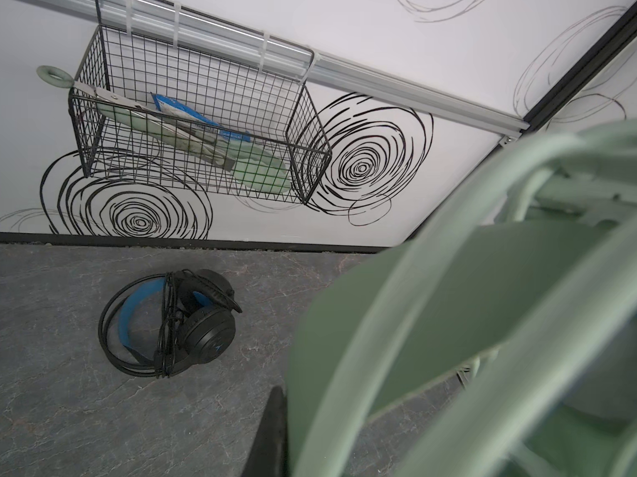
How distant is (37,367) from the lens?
0.386 meters

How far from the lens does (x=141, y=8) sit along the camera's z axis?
0.295 metres

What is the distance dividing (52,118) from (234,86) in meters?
0.287

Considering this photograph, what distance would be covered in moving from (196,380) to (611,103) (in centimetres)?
87.7

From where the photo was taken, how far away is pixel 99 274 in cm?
49.7

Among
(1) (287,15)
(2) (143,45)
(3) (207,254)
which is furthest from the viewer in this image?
(3) (207,254)

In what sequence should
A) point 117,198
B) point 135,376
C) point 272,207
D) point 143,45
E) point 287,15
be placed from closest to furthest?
point 143,45 < point 287,15 < point 135,376 < point 117,198 < point 272,207

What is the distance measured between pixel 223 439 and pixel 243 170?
40.5 cm

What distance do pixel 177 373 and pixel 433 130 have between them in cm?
65.7

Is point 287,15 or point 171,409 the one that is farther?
point 171,409

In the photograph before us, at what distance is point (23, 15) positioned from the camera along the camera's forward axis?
297 mm

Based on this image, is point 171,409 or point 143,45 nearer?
point 143,45

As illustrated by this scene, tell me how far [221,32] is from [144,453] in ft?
1.835

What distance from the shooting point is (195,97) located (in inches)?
15.61

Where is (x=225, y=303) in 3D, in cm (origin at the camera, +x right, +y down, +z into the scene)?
(-16.8, 10.9, 48.2)

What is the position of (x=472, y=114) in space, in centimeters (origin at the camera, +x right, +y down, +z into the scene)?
(29.6, -22.7, 58.0)

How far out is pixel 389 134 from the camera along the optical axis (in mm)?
591

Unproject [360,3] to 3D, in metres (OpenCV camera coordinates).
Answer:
(0.056, -0.304, 0.392)

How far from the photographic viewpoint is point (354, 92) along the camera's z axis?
505 millimetres

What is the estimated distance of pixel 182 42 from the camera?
33.3 centimetres

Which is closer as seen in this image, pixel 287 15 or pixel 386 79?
pixel 287 15

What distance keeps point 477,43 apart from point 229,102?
41.8 cm

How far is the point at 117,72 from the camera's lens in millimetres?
339
